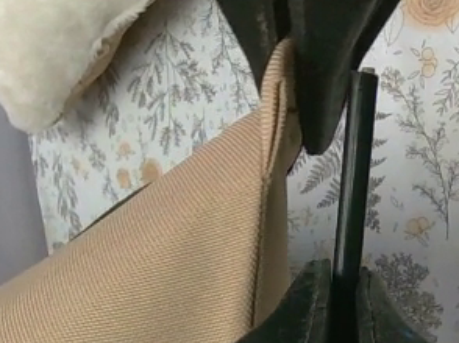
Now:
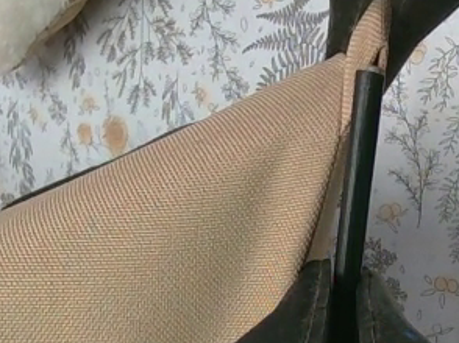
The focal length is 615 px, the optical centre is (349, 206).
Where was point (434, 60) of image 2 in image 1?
[446, 71]
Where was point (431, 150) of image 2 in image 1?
[452, 161]
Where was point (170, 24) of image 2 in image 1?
[193, 65]
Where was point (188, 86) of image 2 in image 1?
[214, 123]
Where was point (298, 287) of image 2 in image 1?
on the gripper
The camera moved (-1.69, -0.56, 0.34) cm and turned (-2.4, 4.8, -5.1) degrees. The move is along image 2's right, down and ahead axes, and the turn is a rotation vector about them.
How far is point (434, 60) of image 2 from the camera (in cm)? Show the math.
Match in image 1: (446, 71)
Lens distortion: small
Corrected for the turn = (446, 71) rotated by (2.4, -4.8, 5.1) degrees = (407, 52)
Shift in x = 407 - 434 = -27 px
Pixels from centre = 407 - 349 = 58 px
Depth = (focal length * move right - pixels from centre * move ahead) / shift = (615 * (-1.69) - 58 * 0.34) / (-27) = (-1039.35 - 19.72) / (-27) = -1059.07 / (-27) = 39.2 cm
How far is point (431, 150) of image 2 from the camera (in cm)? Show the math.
Match in image 1: (452, 161)
Lens distortion: small
Corrected for the turn = (452, 161) rotated by (2.4, -4.8, 5.1) degrees = (405, 143)
Shift in x = 405 - 431 = -26 px
Pixels from centre = 405 - 349 = 56 px
Depth = (focal length * move right - pixels from centre * move ahead) / shift = (615 * (-1.69) - 56 * 0.34) / (-26) = (-1039.35 - 19.04) / (-26) = -1058.39 / (-26) = 40.7 cm
